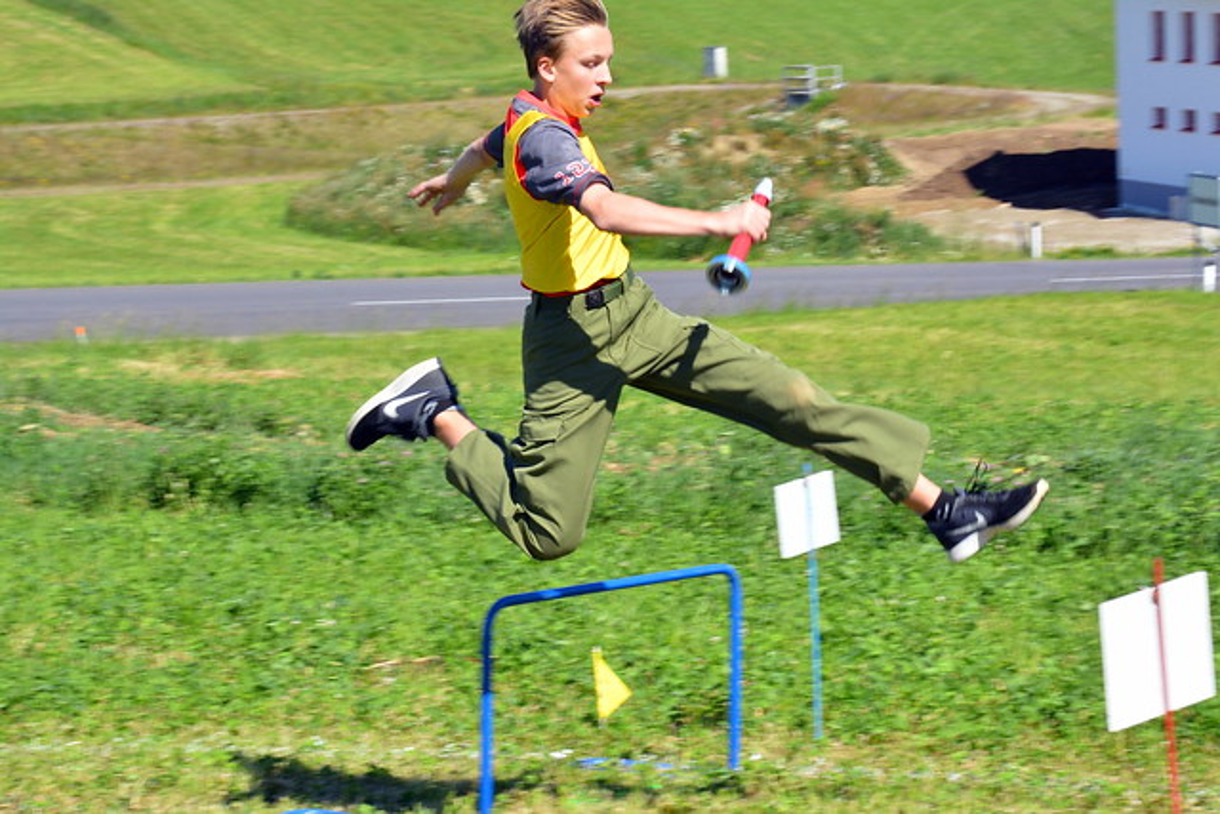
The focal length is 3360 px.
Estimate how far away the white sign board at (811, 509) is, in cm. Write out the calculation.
Opposite edges: (803, 477), (812, 552)
Real span ≈ 28.5 cm
Span in the image = √((812 - 803)² + (552 - 477)²) = 76 px
Distance = focal length × real span / span in the image = 3360 × 28.5 / 76 = 1260.0 cm
